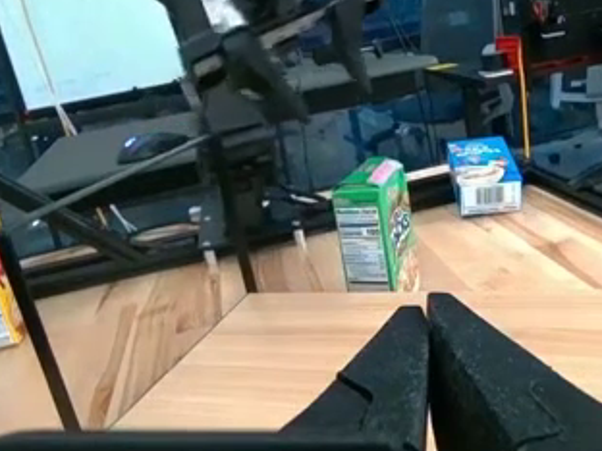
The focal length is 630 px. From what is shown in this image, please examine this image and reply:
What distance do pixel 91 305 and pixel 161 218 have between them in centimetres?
23.5

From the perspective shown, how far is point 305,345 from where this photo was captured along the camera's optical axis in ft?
1.396

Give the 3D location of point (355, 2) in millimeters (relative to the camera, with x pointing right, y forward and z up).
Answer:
(46, 510, 182)

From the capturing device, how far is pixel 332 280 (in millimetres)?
627

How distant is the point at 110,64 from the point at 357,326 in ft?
10.516

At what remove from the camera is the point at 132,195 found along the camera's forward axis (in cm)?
100.6

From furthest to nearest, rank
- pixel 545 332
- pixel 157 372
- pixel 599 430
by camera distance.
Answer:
pixel 157 372, pixel 545 332, pixel 599 430

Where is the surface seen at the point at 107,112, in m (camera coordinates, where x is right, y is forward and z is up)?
(-1.000, 3.419, 0.592)

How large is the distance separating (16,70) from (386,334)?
11.861 feet

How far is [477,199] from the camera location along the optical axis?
2.291 ft

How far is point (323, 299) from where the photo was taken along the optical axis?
48.6 centimetres

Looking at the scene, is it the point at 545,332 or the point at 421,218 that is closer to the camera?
the point at 545,332

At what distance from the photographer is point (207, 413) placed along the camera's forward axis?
14.79 inches

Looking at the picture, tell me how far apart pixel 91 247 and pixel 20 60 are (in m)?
2.865

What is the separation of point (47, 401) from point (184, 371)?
0.160 metres

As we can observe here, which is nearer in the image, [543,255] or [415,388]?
[415,388]

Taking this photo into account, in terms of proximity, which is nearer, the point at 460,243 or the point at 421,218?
the point at 460,243

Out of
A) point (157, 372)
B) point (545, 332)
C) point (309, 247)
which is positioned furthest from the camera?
point (309, 247)

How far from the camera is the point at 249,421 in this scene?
35.8 centimetres

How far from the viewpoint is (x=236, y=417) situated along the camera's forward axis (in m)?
0.365

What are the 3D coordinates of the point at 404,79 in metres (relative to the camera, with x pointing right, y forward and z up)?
(0.193, 1.149, 0.269)

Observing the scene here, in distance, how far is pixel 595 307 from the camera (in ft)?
1.284

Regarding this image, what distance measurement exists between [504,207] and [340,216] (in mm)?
273
